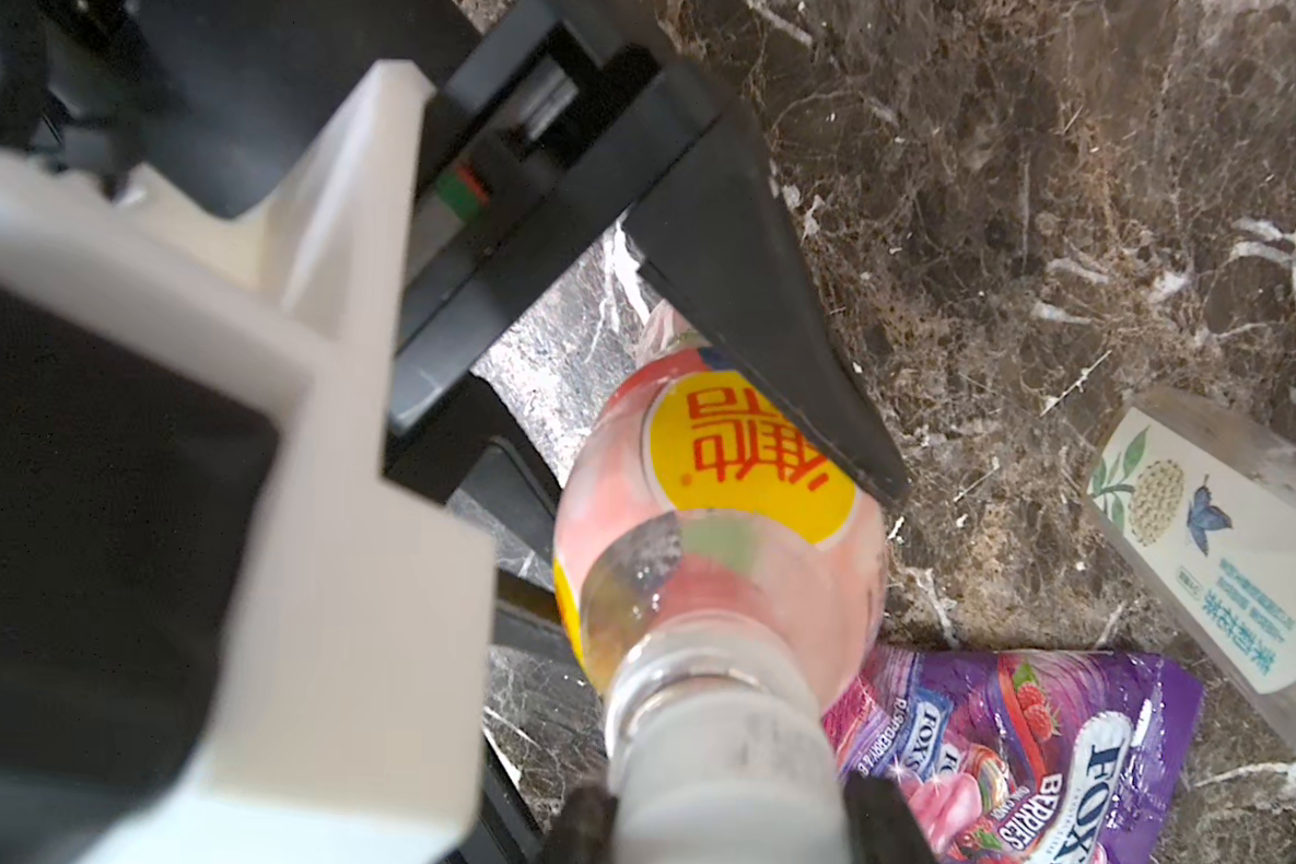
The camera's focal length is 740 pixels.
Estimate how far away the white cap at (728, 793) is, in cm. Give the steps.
Physical span ≈ 2.5 cm
Edge pixels: (618, 798), (839, 789)
Span in pixels = sqrt((839 - 618)^2 + (798 - 789)^2) = 221 px
Distance from the camera = focal length * physical span / span in pixels = 740 * 2.5 / 221 = 8.4 cm
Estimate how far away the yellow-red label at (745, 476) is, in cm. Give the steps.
Physical span ≈ 3.7 cm
Edge pixels: (661, 397), (817, 544)
Span in pixels = sqrt((817 - 661)^2 + (544 - 397)^2) = 214 px
Distance from the camera = focal length * physical span / span in pixels = 740 * 3.7 / 214 = 12.8 cm
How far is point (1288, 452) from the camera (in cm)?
23.0
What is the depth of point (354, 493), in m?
0.060
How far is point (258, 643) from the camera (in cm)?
4.9
